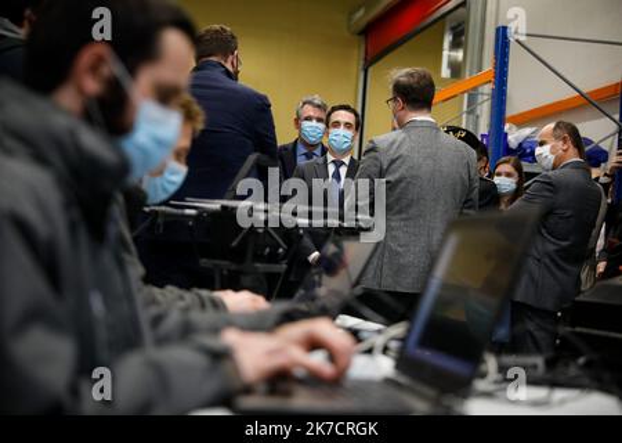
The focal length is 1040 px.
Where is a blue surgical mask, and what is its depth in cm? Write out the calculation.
Pixel: (151, 137)
Edge pixels: (132, 179), (165, 107)
Apparent span = √((165 − 132)² + (179 − 107)²) = 79 px
Actual span ≈ 14.6 cm
Distance from the camera = focal length × actual span / apparent span = 1040 × 14.6 / 79 = 192.2 cm
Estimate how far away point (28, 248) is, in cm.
167.4
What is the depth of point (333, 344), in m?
1.917
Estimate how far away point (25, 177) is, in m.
1.689
